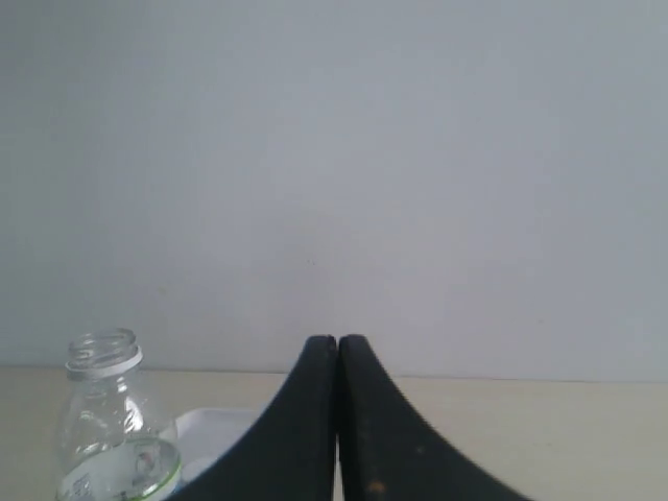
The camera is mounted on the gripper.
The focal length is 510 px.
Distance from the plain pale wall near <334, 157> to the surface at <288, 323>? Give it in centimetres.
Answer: 25.2 centimetres
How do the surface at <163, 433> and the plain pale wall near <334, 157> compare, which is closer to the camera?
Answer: the surface at <163, 433>
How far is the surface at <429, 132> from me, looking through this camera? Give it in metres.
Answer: 0.645 metres
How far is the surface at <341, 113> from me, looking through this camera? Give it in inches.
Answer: 25.9 inches
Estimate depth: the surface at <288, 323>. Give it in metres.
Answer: 0.749 metres
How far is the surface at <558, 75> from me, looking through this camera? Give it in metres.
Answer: 0.602 metres
